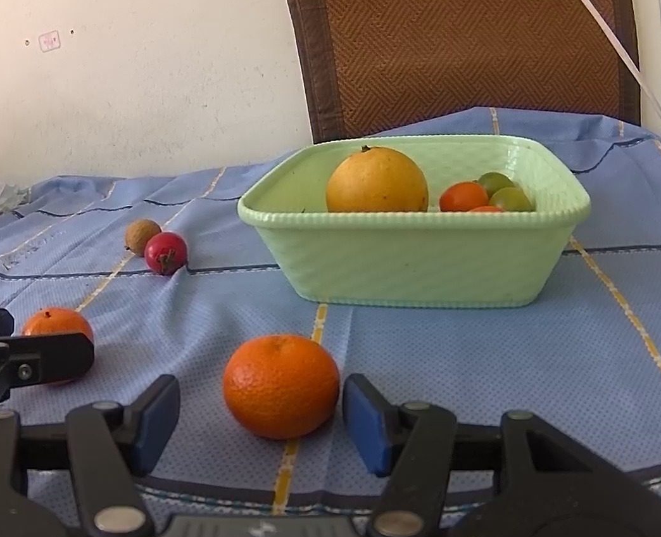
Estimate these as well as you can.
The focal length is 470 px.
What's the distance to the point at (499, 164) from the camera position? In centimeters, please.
approximately 32.4 cm

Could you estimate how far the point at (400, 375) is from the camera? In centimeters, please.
approximately 18.6 cm

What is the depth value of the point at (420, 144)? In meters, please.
approximately 0.340 m

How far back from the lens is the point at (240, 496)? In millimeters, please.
approximately 140 mm

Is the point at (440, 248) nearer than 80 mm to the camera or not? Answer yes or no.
no

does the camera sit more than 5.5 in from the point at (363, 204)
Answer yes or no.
yes

